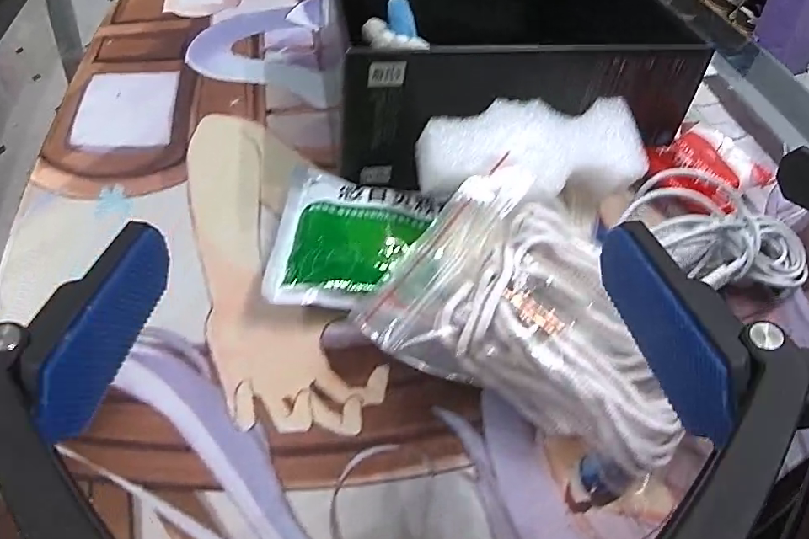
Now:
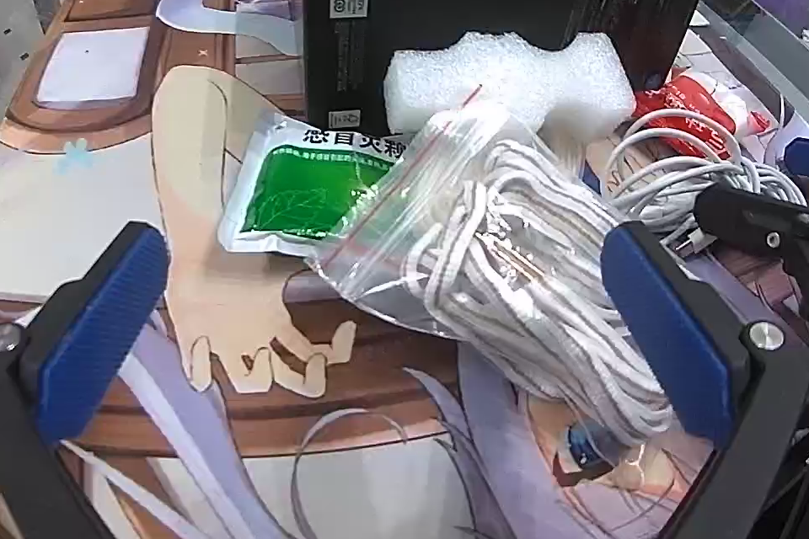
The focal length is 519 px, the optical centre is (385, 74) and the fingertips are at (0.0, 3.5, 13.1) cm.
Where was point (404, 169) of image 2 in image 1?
[438, 231]
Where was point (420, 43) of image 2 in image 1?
[453, 109]
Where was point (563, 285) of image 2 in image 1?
[580, 337]
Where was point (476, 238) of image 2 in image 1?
[504, 296]
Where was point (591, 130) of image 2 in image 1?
[606, 188]
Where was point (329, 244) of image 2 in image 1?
[370, 300]
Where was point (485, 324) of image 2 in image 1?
[509, 370]
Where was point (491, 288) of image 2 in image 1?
[516, 339]
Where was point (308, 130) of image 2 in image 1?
[342, 187]
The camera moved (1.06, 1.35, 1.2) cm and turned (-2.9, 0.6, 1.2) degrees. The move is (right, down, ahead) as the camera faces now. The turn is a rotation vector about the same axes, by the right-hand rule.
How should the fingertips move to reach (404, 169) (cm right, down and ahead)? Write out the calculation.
Match in image 1: (438, 231)
Lens distortion: too large to triangulate
Depth ≈ 14.8 cm
Right of the camera = (x − centre x) × depth ÷ focal length = (404 − 385) × 14.8 ÷ 519 = 0.5 cm
Down from the camera = (y − centre y) × depth ÷ focal length = (169 − 74) × 14.8 ÷ 519 = 2.7 cm
Offset = (right, down, depth) − fingertips = (0.5, 2.7, 14.8) − (0.0, 3.5, 13.1) = (0.5, -0.8, 1.7) cm
Between the fingers? no
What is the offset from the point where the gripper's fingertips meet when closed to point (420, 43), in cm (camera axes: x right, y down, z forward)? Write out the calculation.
Match in image 1: (453, 109)
Lens distortion: small
Without the rotation = (453, 109) rotated by (2.9, -0.6, -1.2) degrees = (448, 81)
Disparity in y = 81 − 43 = 38 px
Pixels from centre = 81 − 74 = 7 px
Depth = (focal length × move down − pixels from centre × move ahead) ÷ disparity = (519 × 1.35 − 7 × 1.2) ÷ 38 = (700.65 − 8.4) ÷ 38 = 692.25 ÷ 38 = 18.2 cm
Right of the camera = (x − centre x) × depth ÷ focal length = (420 − 385) × 18.2 ÷ 519 = 1.2 cm
Down from the camera = (y − centre y) × depth ÷ focal length = (43 − 74) × 18.2 ÷ 519 = -1.1 cm
Offset = (right, down, depth) − fingertips = (1.2, -1.1, 18.2) − (0.0, 3.5, 13.1) = (1.2, -4.6, 5.1) cm
Between the fingers? no
